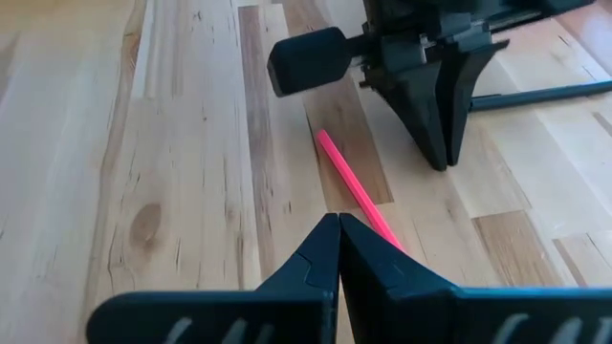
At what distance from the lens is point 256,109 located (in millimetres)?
235

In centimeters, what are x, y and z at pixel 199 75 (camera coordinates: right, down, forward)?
(-9.2, -7.9, 25.3)

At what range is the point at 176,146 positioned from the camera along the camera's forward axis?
0.215 metres

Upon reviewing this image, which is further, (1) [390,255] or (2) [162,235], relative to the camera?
(2) [162,235]

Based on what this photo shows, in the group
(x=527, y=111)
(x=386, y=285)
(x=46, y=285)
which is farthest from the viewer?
(x=527, y=111)

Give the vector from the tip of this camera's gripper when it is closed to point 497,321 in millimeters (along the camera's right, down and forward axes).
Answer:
(11, -1, -74)

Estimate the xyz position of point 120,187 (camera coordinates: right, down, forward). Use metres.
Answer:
(-0.122, 0.010, 0.197)

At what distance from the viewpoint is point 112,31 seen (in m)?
0.279

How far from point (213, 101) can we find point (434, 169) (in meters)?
0.169

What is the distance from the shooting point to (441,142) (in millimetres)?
201

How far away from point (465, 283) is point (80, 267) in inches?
8.43

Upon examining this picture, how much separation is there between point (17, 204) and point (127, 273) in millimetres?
89

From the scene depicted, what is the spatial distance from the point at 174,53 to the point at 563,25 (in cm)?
37.0

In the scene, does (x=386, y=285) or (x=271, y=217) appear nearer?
(x=386, y=285)

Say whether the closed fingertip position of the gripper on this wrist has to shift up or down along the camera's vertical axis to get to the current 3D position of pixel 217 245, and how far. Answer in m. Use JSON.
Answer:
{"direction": "down", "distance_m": 0.024}

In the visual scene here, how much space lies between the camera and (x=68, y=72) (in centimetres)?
25.0

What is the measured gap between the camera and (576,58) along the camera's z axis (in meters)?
0.276

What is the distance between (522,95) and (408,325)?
26.0cm

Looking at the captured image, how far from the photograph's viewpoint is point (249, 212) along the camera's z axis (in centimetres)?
19.1

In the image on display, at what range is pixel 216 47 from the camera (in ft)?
0.889

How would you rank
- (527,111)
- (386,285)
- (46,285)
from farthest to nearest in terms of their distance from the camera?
(527,111) > (46,285) > (386,285)

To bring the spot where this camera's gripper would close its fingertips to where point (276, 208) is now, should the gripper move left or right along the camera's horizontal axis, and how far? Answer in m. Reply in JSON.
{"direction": "left", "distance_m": 0.032}

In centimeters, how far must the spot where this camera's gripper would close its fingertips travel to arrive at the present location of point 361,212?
8.7

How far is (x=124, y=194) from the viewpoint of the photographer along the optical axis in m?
0.195

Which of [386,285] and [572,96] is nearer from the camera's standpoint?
[386,285]

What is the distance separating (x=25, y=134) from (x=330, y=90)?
0.222m

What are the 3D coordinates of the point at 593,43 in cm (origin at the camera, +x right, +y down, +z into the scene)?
(26.3, -12.1, 28.8)
